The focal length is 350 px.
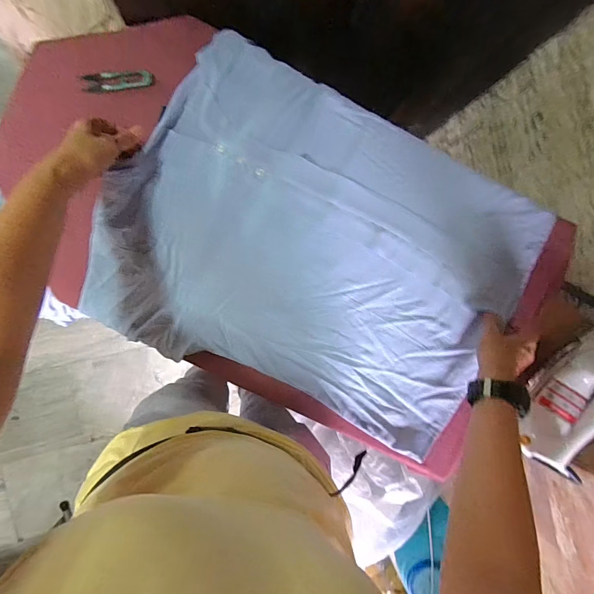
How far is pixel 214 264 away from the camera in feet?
1.75

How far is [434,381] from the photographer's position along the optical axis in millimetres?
568

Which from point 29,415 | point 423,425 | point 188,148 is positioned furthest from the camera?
point 29,415

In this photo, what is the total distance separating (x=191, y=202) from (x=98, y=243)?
0.476 feet

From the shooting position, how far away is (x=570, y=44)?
23.74 inches

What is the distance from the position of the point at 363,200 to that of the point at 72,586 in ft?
1.67

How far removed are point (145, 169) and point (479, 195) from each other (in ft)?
1.63

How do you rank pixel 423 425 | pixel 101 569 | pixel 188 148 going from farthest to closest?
pixel 423 425 → pixel 188 148 → pixel 101 569

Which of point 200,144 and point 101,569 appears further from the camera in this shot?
point 200,144

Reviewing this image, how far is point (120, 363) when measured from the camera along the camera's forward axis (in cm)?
130.6

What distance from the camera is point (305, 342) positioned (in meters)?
0.55

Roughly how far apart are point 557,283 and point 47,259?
2.361ft

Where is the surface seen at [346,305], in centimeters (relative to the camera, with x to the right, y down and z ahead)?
(7.6, 1.4, 54.8)

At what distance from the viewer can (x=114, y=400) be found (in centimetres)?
129.5

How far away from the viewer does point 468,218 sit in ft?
1.77

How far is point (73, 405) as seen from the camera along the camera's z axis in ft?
4.24

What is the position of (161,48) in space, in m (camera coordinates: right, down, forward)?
(-0.195, -0.356, 0.505)

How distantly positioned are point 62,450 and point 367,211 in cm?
137.4

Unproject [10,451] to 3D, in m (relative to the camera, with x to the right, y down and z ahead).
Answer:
(-1.038, 0.560, 1.274)

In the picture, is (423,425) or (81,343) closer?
(423,425)

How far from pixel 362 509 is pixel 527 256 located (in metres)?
0.82

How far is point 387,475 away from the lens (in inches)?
38.62
